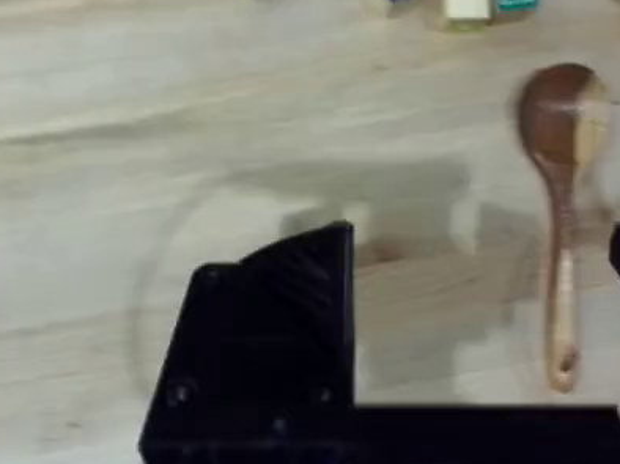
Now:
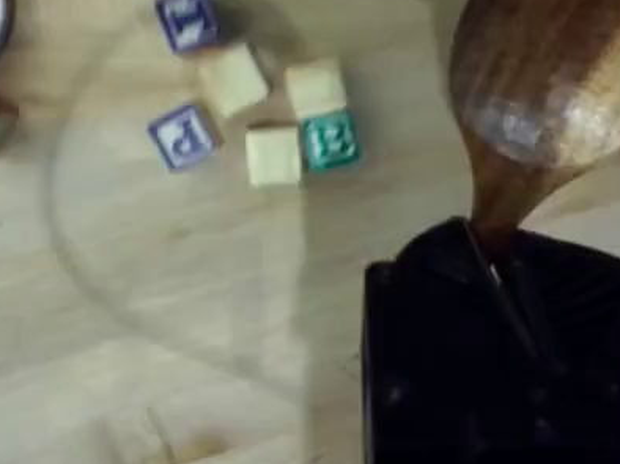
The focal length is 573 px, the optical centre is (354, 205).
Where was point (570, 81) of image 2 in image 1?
out of view
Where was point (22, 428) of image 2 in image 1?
[236, 215]
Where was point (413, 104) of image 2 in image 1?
out of view
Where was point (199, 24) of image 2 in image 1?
out of view
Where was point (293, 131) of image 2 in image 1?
out of view
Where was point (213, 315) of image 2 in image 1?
[398, 139]
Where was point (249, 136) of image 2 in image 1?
out of view
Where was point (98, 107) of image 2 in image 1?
out of view
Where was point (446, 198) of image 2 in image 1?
[598, 63]
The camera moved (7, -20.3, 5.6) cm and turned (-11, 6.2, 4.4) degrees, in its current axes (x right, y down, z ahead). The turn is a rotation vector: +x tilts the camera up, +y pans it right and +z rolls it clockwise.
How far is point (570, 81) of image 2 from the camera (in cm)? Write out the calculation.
Match in image 1: out of view, so can't triangulate
Depth by eye ≈ 17.2 cm
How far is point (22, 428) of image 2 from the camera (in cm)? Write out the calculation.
Match in image 1: (236, 215)
Lens distortion: small
Corrected for the turn = (236, 215) rotated by (11, -6.2, -4.4) degrees = (164, 115)
Disparity in y = 115 - 428 = -313 px
Pixels from centre = 115 - 205 = -90 px
Depth = (focal length * move down - pixels from centre * move ahead) / disparity = (573 * (-20.3) - (-90) * 5.6) / (-313) = (-11631.9 - (-504)) / (-313) = -11127.9 / (-313) = 35.6 cm
